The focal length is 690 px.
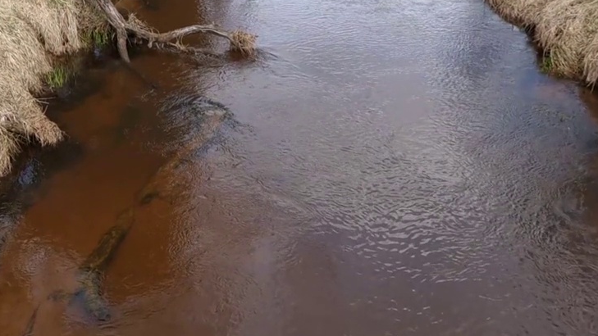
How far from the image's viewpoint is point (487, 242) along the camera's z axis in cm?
622

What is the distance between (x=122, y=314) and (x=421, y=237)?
2.67 metres

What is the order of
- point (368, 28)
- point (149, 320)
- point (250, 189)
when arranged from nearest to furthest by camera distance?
point (149, 320), point (250, 189), point (368, 28)

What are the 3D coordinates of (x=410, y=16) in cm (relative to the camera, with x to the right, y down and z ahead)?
(181, -245, 1105)

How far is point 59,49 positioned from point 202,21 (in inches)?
98.5

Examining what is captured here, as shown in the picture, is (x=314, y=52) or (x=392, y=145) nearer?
(x=392, y=145)

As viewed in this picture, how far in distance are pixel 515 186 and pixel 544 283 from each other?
142 cm

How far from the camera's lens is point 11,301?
17.8 ft

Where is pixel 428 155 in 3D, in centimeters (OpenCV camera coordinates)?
(139, -14, 741)

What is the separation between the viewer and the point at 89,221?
6332 mm

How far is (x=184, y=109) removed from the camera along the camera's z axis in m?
8.22

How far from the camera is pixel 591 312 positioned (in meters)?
5.50

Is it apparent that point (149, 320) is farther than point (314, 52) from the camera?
No

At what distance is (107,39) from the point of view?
32.0ft

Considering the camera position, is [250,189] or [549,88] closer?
[250,189]

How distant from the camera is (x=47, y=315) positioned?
533 cm

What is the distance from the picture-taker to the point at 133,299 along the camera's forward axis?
217 inches

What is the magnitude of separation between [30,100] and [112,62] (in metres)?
1.87

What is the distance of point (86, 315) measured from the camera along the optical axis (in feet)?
17.5

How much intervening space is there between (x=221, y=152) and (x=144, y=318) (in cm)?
246

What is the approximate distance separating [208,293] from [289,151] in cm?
225

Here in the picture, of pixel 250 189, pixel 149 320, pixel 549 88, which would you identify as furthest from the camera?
pixel 549 88

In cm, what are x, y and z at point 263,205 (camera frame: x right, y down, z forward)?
(-34, 35, 661)
